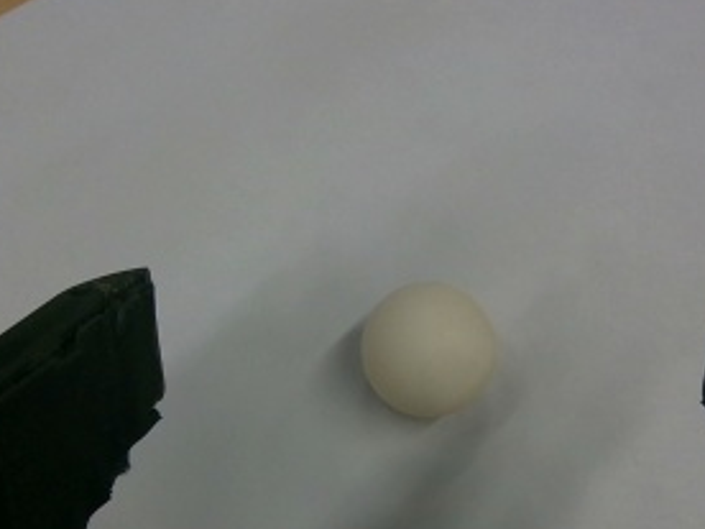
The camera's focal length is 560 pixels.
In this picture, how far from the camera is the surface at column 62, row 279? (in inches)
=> roughly 8.3 in
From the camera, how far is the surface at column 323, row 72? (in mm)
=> roughly 256 mm
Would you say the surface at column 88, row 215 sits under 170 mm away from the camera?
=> no
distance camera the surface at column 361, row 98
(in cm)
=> roughly 24.7 cm
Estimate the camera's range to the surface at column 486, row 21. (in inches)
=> roughly 10.5 in
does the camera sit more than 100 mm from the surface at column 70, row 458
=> no
